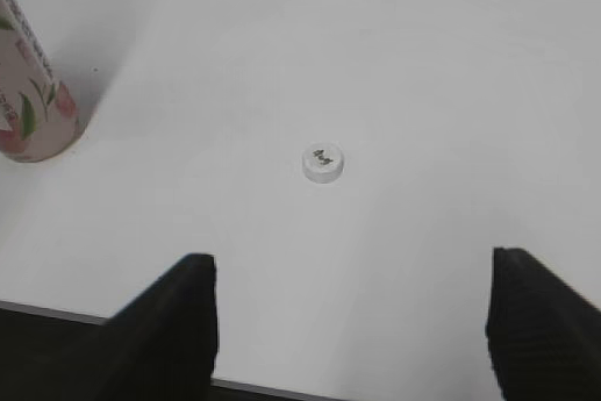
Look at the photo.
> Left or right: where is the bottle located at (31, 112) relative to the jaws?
left
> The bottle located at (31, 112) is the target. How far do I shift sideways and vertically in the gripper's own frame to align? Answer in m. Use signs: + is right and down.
(-0.210, 0.047)
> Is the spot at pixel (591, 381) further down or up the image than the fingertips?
down
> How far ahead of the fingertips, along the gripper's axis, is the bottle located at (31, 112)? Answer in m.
0.271
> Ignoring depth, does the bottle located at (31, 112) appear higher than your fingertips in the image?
yes
